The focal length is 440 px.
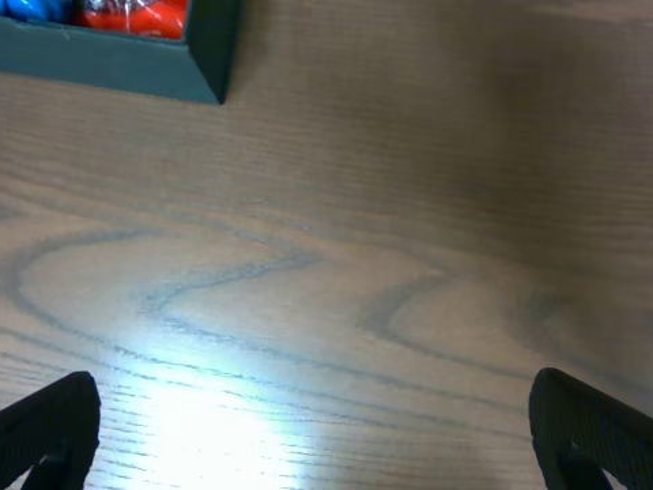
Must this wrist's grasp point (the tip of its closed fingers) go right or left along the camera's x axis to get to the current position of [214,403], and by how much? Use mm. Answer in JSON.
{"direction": "left", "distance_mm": 65}

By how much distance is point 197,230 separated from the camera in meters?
0.274

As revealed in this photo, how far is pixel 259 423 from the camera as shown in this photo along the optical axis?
27.0 cm

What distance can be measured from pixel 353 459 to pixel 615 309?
0.187m

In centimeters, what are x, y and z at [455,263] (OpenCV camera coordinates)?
(8.0, 1.1, 27.9)

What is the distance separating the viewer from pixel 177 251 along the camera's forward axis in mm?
273

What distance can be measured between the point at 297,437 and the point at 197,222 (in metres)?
0.147

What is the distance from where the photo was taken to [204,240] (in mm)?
274

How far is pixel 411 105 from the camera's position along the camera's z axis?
0.282 m

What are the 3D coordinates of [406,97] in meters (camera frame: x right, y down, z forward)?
(0.050, -0.094, 0.283)

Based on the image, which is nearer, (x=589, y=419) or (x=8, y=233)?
(x=589, y=419)

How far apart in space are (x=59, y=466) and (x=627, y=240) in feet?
1.036

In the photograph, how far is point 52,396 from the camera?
78 mm

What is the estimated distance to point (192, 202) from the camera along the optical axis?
275mm

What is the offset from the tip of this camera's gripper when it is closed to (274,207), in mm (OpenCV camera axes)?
(-29, -58, 182)

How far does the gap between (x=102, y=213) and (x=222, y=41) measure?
12.9cm

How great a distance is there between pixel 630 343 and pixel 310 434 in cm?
20.6

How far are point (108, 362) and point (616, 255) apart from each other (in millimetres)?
325

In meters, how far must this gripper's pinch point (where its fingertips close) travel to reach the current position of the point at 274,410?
0.191

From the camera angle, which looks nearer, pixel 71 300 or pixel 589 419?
pixel 589 419

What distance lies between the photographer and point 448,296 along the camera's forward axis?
0.910 ft

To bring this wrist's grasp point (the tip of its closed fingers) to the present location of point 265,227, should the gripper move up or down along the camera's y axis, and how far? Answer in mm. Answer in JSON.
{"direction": "up", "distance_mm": 45}

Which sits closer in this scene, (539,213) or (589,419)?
(589,419)

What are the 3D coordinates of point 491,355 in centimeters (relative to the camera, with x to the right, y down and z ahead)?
(10.2, 6.8, 27.6)

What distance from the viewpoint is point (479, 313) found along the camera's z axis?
27.7 cm
